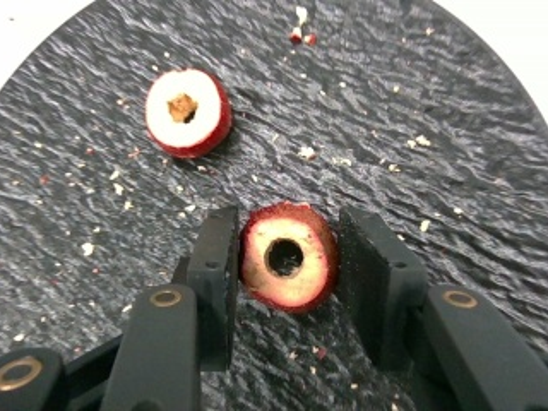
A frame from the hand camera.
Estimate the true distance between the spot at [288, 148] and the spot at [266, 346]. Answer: 0.068 m.
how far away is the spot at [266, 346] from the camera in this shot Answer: 0.124 m.
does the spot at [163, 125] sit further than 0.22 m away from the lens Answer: Nope.
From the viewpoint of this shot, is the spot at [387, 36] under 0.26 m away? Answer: Yep.
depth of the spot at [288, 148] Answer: 0.131 m.
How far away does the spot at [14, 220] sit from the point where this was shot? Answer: 0.137 m.
